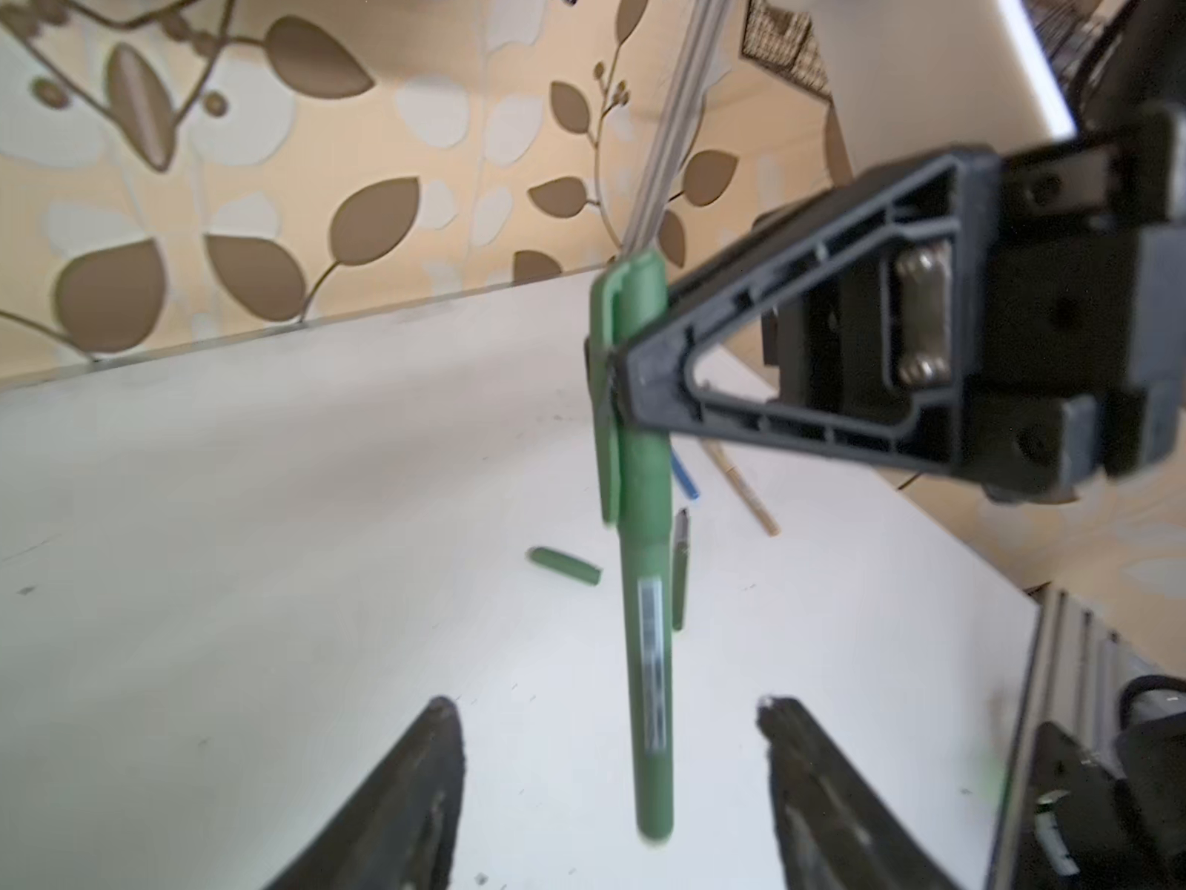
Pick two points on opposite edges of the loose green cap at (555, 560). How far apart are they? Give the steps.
True size ≈ 6.2 cm
Edge pixels: (529, 550), (600, 578)
Apparent size = √((600 - 529)² + (578 - 550)²) = 76 px
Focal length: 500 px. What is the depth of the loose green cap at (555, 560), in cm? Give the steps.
Distance = focal length × true size / apparent size = 500 × 6.2 / 76 = 40.8 cm
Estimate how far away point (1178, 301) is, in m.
0.09
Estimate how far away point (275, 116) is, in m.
0.41
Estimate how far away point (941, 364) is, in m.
0.11
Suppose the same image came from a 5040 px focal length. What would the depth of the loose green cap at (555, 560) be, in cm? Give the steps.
Distance = focal length × true size / apparent size = 5040 × 6.2 / 76 = 411.2 cm
